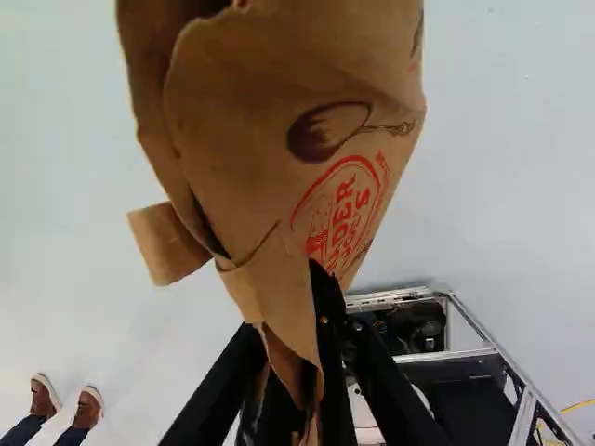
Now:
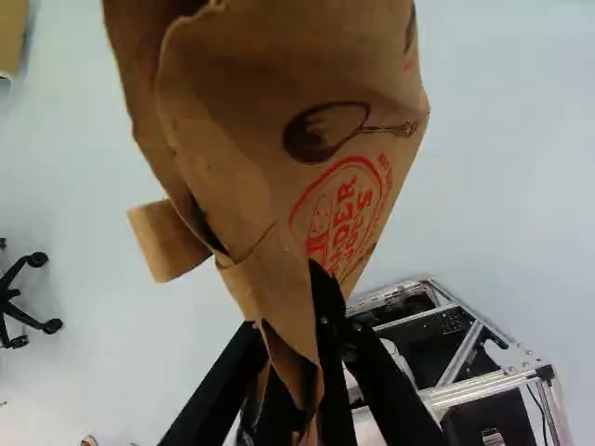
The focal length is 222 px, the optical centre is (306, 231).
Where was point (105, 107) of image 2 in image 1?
out of view
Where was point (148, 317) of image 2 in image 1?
[99, 269]
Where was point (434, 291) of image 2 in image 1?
[449, 303]
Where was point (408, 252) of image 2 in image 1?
[429, 253]
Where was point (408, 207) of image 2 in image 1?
[448, 202]
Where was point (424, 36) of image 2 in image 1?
out of view
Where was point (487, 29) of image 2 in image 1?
out of view
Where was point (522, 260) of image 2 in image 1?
[540, 283]
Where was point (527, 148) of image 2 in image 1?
out of view
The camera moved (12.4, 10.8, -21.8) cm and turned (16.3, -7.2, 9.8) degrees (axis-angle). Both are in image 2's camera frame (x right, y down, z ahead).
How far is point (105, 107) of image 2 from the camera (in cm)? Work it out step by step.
Match in image 1: out of view, so can't triangulate
Estimated depth ≈ 108.4 cm
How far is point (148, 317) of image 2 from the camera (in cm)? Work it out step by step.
Match in image 1: (99, 269)
Lens distortion: small
With the camera's turn undone = (99, 269) rotated by (-16.3, 7.2, -9.8) degrees = (141, 365)
Shift in y = 365 - 317 = 48 px
Pixels from centre = 365 - 231 = 134 px
Depth = (focal length * move down - pixels from centre * move ahead) / shift = (222 * 10.8 - 134 * (-21.8)) / 48 = (2397.6 - (-2921.2)) / 48 = 5318.8 / 48 = 110.8 cm
